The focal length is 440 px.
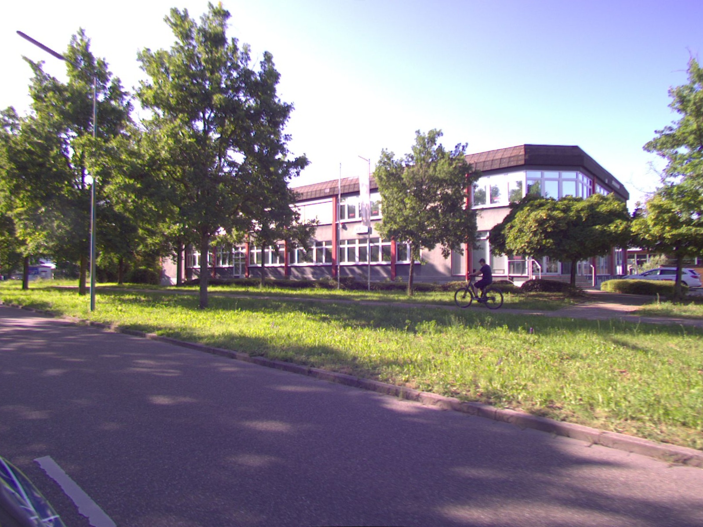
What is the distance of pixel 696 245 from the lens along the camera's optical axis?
51.9 feet

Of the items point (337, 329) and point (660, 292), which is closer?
point (337, 329)

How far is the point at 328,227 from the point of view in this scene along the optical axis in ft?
120

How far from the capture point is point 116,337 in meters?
10.5

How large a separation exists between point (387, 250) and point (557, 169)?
16332mm

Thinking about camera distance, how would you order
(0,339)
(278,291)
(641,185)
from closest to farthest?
1. (0,339)
2. (641,185)
3. (278,291)

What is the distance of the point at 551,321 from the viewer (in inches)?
434

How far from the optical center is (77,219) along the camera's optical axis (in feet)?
66.8

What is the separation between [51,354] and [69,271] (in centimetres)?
7300

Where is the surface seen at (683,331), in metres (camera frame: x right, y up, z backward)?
(7.34, -1.47, -9.52)

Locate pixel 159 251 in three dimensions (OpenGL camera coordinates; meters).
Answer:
(-19.02, 1.17, -43.91)

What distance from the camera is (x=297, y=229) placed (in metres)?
29.0

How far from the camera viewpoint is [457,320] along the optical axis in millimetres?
11940

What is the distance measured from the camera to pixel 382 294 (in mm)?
23951

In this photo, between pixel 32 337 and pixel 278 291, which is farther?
pixel 278 291

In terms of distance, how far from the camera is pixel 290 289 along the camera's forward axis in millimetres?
29982

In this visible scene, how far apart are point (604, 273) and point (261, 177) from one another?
2722 centimetres

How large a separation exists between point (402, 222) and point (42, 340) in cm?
1361

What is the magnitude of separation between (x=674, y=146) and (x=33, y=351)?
723 inches

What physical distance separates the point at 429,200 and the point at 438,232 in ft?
5.63

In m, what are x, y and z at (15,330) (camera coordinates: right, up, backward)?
(-9.06, -1.75, -12.07)

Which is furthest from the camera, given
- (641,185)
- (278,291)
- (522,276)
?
(278,291)

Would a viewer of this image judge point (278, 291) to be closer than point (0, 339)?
No
